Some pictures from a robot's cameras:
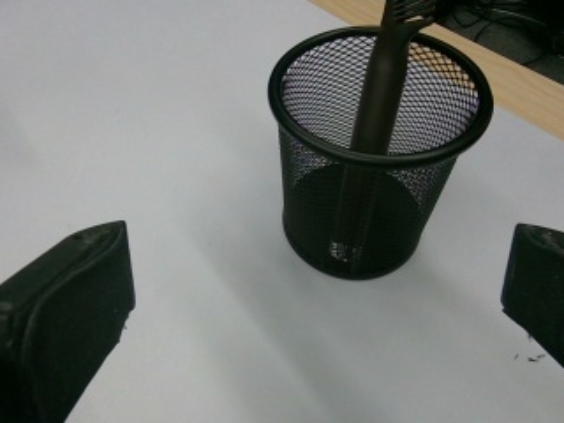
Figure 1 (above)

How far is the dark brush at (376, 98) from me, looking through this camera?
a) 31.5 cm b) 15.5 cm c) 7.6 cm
b
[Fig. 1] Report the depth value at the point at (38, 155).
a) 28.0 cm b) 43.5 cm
a
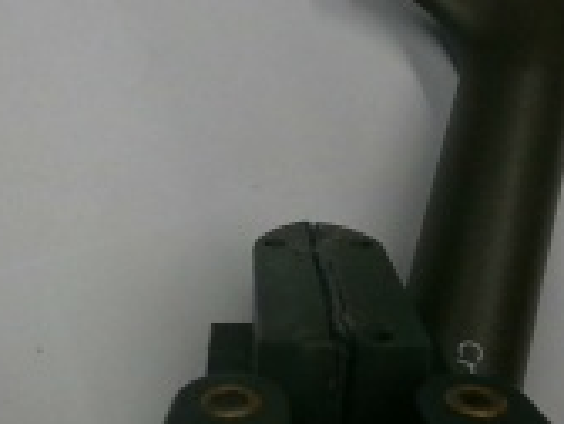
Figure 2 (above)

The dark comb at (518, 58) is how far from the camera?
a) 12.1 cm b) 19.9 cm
a
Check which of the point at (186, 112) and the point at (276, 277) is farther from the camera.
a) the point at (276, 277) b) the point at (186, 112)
b
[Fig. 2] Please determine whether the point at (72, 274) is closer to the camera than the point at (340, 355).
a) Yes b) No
b
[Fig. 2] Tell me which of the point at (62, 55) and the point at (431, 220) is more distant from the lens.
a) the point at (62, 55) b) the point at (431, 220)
a
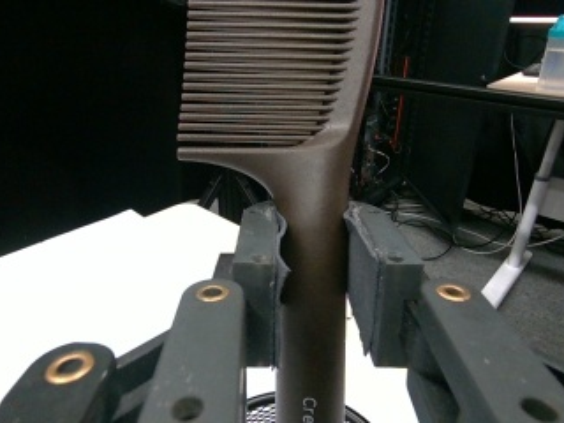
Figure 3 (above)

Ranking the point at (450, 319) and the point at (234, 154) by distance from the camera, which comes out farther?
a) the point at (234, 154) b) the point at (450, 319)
a
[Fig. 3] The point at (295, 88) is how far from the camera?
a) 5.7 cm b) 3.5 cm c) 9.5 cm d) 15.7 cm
c
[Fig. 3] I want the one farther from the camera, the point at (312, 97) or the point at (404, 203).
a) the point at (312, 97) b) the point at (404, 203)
b
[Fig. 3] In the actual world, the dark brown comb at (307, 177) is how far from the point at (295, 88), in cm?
2.2 cm
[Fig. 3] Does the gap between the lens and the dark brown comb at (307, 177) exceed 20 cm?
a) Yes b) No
b
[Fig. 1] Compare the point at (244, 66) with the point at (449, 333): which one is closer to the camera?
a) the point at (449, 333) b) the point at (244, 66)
a
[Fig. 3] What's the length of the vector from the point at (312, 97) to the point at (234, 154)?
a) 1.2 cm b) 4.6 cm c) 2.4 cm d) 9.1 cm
c
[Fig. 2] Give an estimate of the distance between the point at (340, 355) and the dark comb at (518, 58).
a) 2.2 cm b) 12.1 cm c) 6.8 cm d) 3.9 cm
c
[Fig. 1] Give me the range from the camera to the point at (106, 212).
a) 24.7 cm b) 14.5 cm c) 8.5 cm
a
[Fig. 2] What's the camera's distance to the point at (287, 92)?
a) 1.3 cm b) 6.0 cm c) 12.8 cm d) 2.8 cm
c
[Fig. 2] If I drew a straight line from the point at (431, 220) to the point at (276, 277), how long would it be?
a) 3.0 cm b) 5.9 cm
a
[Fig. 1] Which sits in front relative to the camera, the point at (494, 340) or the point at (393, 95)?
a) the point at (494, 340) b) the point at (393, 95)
b
